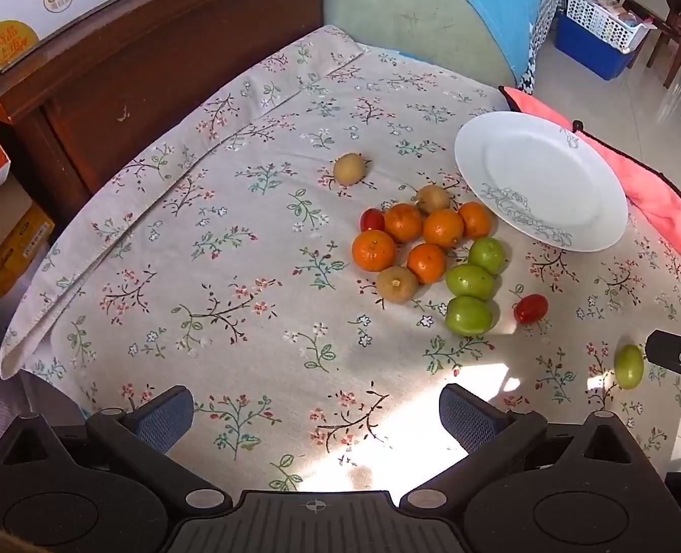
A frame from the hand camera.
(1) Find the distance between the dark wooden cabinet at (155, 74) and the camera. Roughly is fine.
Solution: 0.29 meters
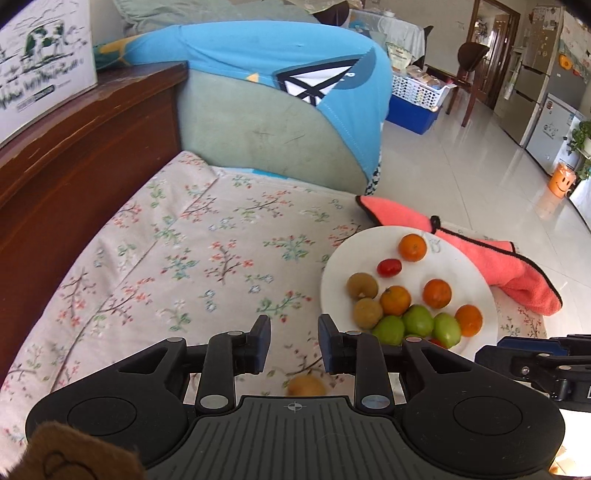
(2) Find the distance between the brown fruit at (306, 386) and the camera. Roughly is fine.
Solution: 0.19 meters
